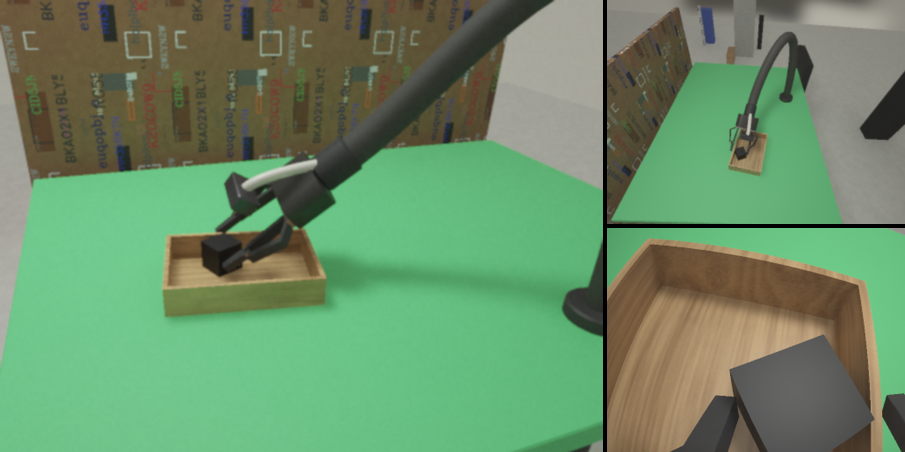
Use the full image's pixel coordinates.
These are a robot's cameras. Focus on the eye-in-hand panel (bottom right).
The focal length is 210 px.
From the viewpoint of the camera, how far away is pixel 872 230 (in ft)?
0.769

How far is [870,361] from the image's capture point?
0.268 ft

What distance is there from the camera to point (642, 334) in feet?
0.400

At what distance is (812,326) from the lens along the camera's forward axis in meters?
0.135

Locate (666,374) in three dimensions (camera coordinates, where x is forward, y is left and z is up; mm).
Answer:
(111, 53, -20)

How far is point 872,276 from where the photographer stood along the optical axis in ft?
0.578

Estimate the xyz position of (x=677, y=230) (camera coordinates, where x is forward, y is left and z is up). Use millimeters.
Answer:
(185, 87, 112)

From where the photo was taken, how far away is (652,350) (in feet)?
0.386

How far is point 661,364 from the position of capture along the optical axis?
11.4 centimetres

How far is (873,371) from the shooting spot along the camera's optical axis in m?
0.080

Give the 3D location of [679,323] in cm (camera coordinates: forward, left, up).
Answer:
(12.8, 5.0, 1.0)

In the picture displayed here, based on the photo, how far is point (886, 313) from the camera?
0.502ft

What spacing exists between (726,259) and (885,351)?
0.427ft
